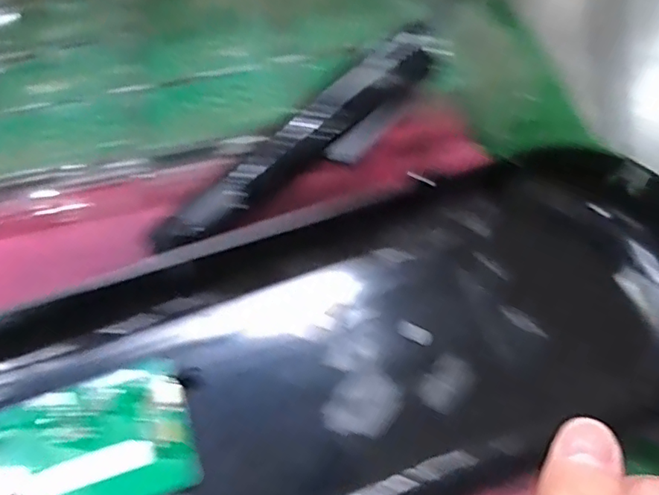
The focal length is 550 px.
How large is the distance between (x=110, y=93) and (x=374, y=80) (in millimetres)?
200

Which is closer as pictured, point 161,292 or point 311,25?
point 161,292

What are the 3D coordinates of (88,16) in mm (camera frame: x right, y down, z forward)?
(-213, -205, 491)

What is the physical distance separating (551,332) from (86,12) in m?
0.477

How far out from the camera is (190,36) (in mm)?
416

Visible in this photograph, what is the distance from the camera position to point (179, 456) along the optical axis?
255 millimetres

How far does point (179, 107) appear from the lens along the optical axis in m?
0.385

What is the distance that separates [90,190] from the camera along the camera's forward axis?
363 mm

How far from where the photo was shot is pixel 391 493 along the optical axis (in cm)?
24.7

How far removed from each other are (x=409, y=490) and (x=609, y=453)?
0.117 meters

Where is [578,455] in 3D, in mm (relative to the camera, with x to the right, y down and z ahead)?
(68, 57, 151)

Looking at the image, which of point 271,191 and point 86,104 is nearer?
point 271,191

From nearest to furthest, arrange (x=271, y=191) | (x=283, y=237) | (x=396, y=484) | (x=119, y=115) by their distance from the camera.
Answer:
1. (x=396, y=484)
2. (x=283, y=237)
3. (x=271, y=191)
4. (x=119, y=115)

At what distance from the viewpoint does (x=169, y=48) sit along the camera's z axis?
1.334 ft

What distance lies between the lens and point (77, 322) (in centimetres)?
26.0

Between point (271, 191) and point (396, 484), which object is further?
point (271, 191)

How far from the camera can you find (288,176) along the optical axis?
314 mm

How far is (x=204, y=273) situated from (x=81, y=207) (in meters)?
0.148

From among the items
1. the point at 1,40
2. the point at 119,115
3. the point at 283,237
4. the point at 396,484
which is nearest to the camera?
the point at 396,484

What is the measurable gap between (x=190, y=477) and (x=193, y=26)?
1.065 ft

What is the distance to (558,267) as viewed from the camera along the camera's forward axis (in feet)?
1.360

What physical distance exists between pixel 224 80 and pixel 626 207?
0.894 ft

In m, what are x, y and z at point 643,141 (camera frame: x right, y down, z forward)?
(1.041, -0.352, 1.833)
